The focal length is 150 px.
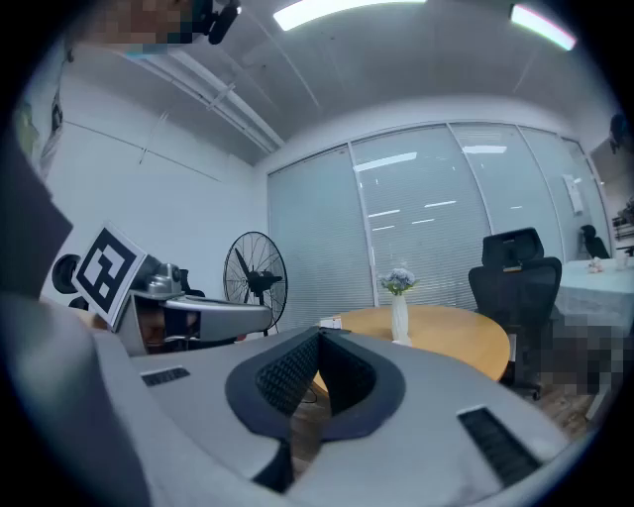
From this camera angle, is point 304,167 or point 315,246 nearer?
point 315,246

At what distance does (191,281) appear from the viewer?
45.14 inches

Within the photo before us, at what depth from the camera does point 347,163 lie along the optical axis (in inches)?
57.04

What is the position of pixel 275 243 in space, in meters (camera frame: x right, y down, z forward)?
(-0.482, -0.084, 1.707)

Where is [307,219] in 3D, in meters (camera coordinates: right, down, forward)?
(-0.102, -0.329, 1.565)

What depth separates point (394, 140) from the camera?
1247mm

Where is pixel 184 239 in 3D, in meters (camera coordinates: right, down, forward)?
(-1.267, -0.106, 1.153)

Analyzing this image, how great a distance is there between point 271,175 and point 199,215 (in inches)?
42.38

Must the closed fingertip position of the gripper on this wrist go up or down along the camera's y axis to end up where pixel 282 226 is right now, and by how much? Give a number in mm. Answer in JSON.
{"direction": "up", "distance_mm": 332}

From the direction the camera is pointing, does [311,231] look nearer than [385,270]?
No

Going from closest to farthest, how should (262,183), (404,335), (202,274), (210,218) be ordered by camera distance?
(404,335), (202,274), (210,218), (262,183)

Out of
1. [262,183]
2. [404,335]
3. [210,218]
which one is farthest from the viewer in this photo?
[262,183]

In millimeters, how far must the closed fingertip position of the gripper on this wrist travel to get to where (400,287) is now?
538

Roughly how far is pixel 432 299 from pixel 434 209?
2.466ft

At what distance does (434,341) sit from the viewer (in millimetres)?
508

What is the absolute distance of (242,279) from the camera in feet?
3.771

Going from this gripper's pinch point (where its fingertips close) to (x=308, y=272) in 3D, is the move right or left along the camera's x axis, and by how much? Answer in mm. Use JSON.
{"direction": "left", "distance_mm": 79}

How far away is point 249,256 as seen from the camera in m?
1.249

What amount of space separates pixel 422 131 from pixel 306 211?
1.548m

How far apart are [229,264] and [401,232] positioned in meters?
1.557

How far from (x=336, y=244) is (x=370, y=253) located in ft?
1.089

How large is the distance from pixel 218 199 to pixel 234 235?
1.542 feet

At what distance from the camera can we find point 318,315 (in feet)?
4.552

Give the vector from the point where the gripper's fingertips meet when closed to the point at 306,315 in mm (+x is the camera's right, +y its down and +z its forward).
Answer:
(-100, 608, 1331)

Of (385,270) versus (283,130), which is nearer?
(385,270)

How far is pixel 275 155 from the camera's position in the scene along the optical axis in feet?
6.357

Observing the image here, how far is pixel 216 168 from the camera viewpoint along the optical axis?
5.053ft
